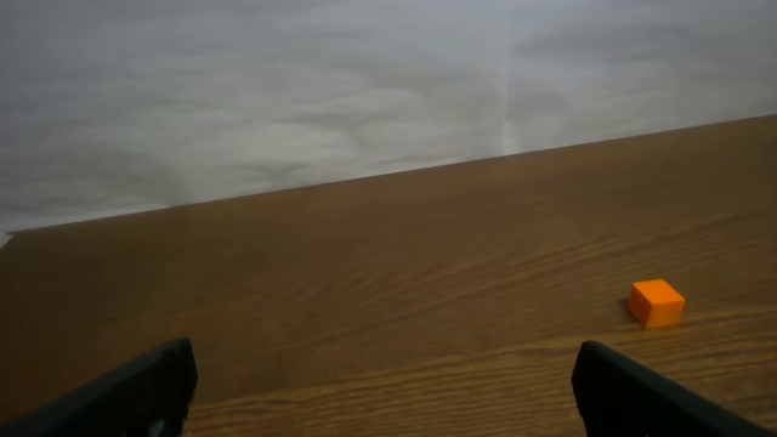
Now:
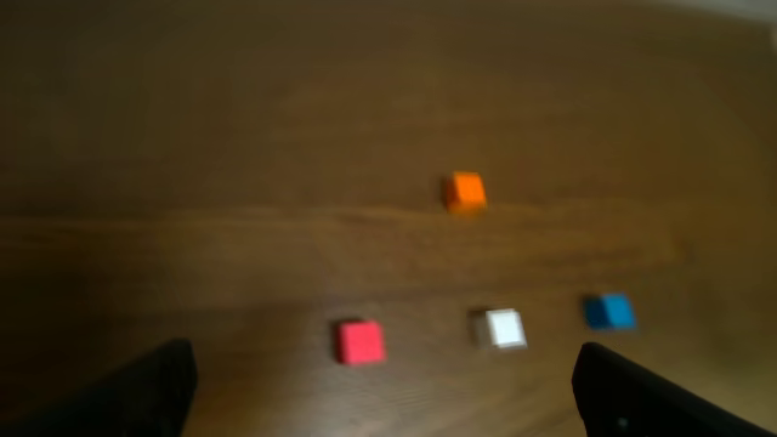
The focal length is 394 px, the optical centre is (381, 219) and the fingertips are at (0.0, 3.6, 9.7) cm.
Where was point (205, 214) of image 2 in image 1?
[391, 372]
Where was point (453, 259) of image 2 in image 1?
[682, 374]
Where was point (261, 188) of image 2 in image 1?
[438, 342]
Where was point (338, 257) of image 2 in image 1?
[537, 391]
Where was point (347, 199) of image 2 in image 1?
[526, 336]
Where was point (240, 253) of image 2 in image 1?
[432, 401]
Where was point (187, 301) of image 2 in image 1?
out of view
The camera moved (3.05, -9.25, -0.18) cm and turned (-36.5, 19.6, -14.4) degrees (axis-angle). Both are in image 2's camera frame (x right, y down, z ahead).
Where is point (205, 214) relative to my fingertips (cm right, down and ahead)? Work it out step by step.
In image 1: (391, 372)
Lens distortion: small
Corrected for the turn = (391, 372) rotated by (36.5, -19.6, 14.4) degrees = (243, 92)
Shift in y = 92 - 214 = -122 px
Pixels from centre = 92 - 219 = -127 px
Depth = (focal length · move down - pixels from centre · move ahead) / shift = (394 · (-9.25) - (-127) · (-0.18)) / (-122) = (-3644.5 - 22.86) / (-122) = -3667.36 / (-122) = 30.1 cm
Right of the camera = (x - centre x) · depth / focal length = (205 - 381) · 30.1 / 394 = -13.4 cm
Down from the camera = (y - centre y) · depth / focal length = (214 - 219) · 30.1 / 394 = -0.4 cm
From the fingertips = (right, down, depth) - fingertips = (-13.4, -0.4, 30.1) - (0.0, 3.6, 9.7) = (-13.4, -4.0, 20.4) cm
Between the fingers? no
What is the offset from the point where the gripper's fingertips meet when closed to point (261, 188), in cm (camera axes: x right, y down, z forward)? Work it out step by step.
In image 1: (438, 342)
Lens distortion: small
Corrected for the turn = (438, 342) rotated by (36.5, -19.6, 14.4) degrees = (298, 75)
Shift in y = 75 - 188 = -113 px
Pixels from centre = 75 - 219 = -144 px
Depth = (focal length · move down - pixels from centre · move ahead) / shift = (394 · (-9.25) - (-144) · (-0.18)) / (-113) = (-3644.5 - 25.92) / (-113) = -3670.42 / (-113) = 32.5 cm
Right of the camera = (x - centre x) · depth / focal length = (261 - 381) · 32.5 / 394 = -9.9 cm
Down from the camera = (y - centre y) · depth / focal length = (188 - 219) · 32.5 / 394 = -2.6 cm
From the fingertips = (right, down, depth) - fingertips = (-9.9, -2.6, 32.5) - (0.0, 3.6, 9.7) = (-9.9, -6.2, 22.8) cm
Between the fingers? no
